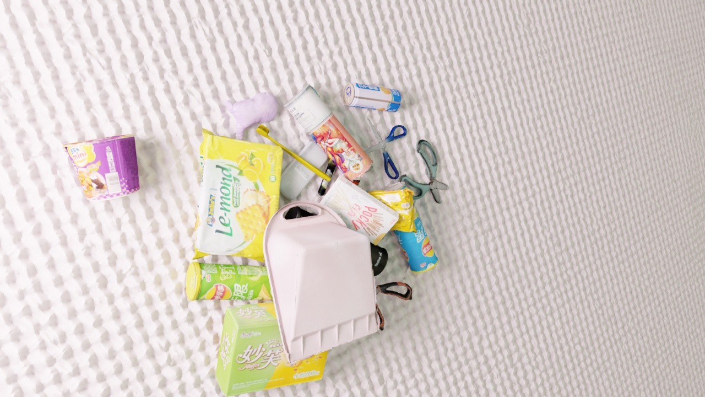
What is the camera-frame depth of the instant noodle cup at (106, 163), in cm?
84.2
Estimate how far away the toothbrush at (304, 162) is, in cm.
104.6
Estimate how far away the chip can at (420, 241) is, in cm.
118.9
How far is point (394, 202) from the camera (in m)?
1.103
